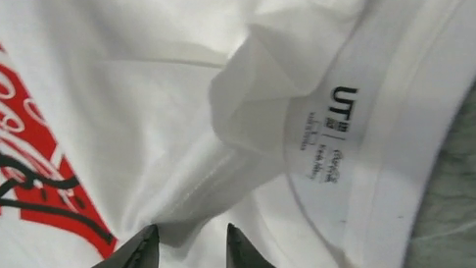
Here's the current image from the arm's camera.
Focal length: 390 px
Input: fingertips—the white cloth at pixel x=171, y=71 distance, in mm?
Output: Roughly 76 mm.
